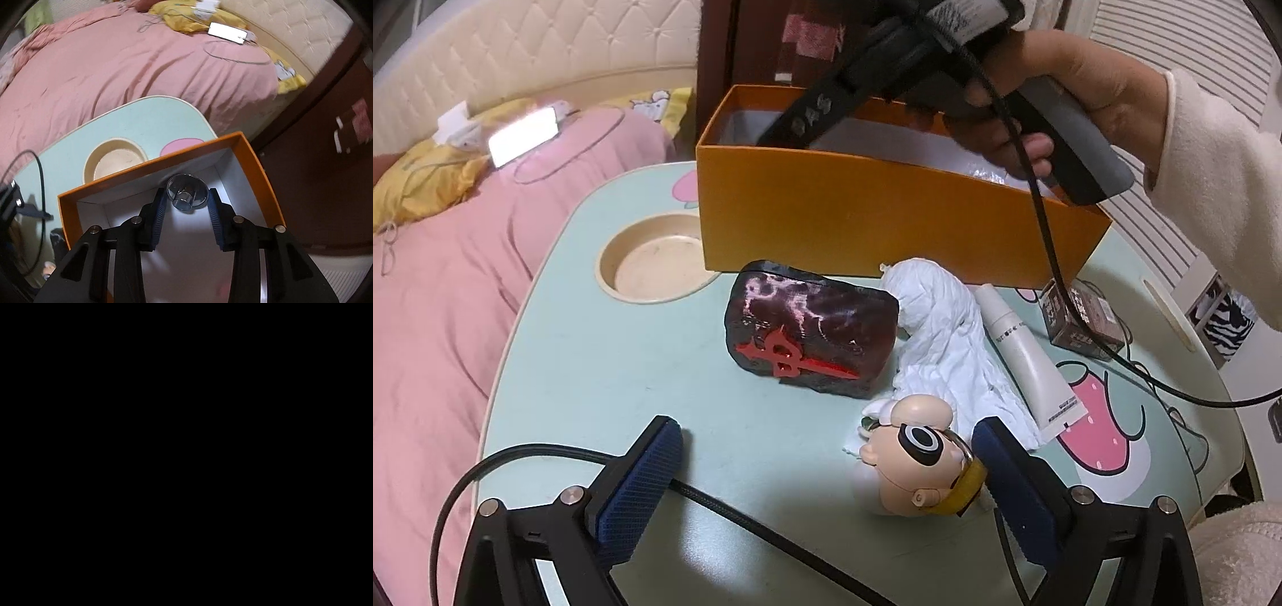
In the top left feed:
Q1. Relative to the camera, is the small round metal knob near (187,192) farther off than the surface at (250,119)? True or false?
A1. False.

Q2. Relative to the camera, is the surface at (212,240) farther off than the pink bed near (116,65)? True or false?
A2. False.

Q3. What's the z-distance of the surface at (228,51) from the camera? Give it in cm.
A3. Maybe 36.7 cm.

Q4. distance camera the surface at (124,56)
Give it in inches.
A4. The surface at (124,56) sits about 12.9 in away.

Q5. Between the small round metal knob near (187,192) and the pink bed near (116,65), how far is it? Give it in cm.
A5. About 38.5 cm.

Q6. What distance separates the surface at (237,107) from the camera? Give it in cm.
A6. Close to 35.7 cm.

